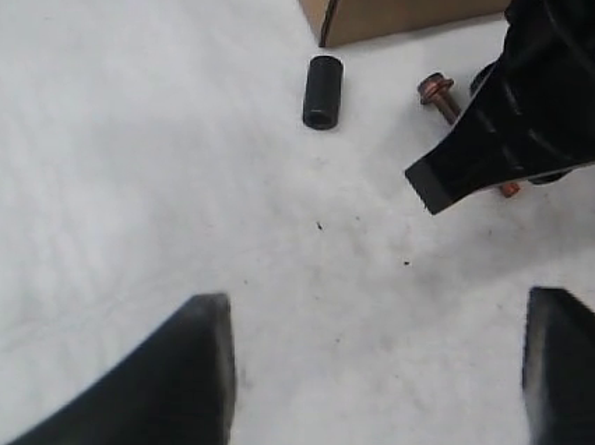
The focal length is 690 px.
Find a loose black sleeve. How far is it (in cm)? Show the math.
Location: (323, 94)
Opposite edges: (319, 130), (327, 57)
Apparent span = sqrt((327 - 319)^2 + (130 - 57)^2) = 73 px
Real span: about 3.8 cm
Distance = focal length * real span / apparent span = 690 * 3.8 / 73 = 35.9 cm
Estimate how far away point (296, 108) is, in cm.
34.2
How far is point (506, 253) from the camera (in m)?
0.333
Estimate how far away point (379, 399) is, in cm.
28.6
